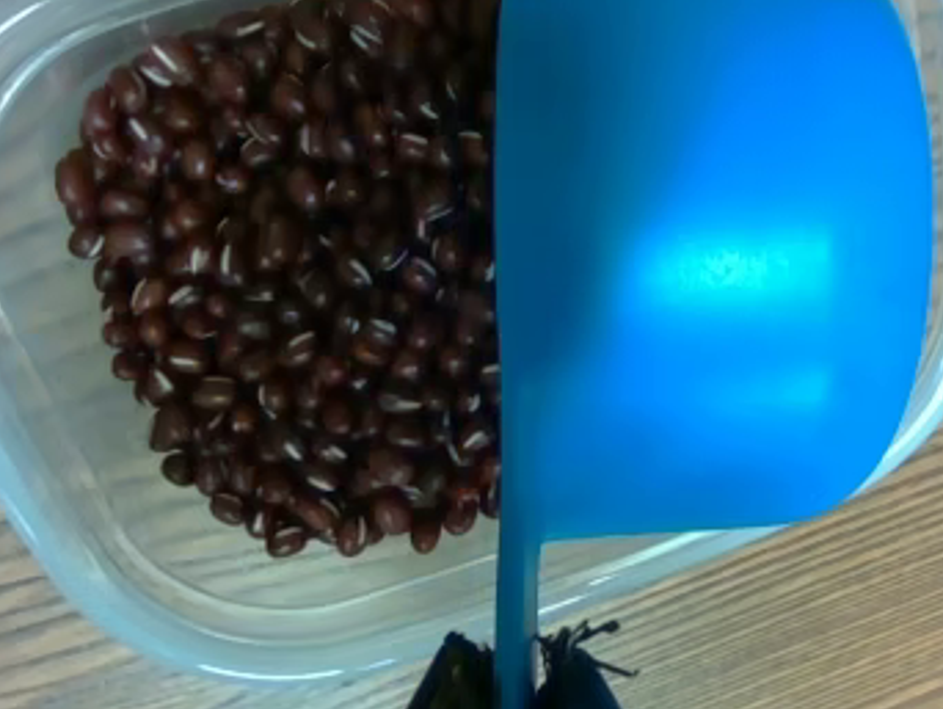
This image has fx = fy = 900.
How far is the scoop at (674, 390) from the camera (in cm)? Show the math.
Real size: about 5.0 cm
Endpoints: (503, 390), (908, 390)
Apparent size = 908 - 503 = 405 px
Depth = focal length * real size / apparent size = 900 * 5.0 / 405 = 11.1 cm
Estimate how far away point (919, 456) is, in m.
0.26
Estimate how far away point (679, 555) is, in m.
0.25
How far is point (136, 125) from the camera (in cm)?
13.1
